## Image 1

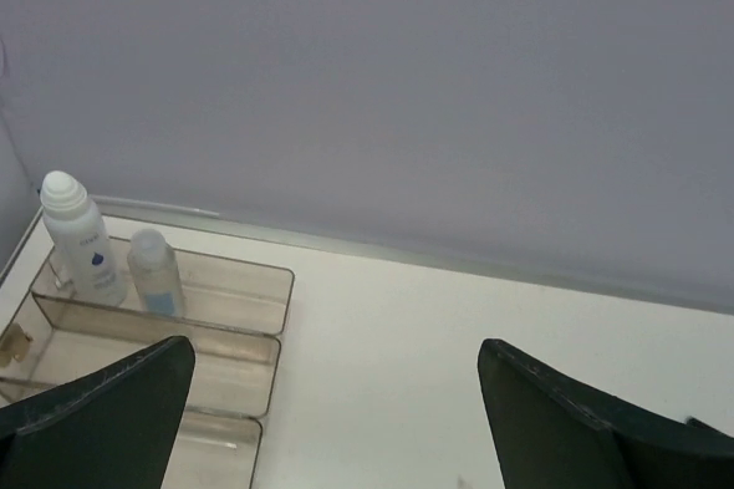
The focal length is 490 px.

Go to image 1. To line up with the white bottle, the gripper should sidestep left.
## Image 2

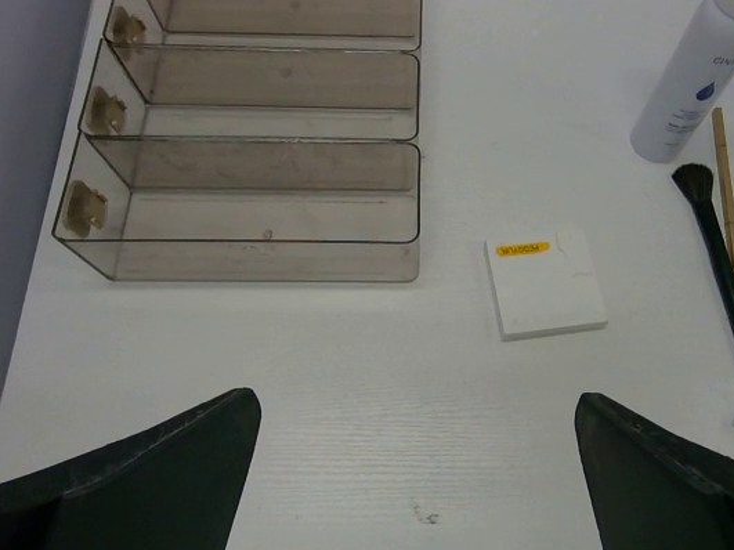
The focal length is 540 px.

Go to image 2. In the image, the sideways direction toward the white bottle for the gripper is right.
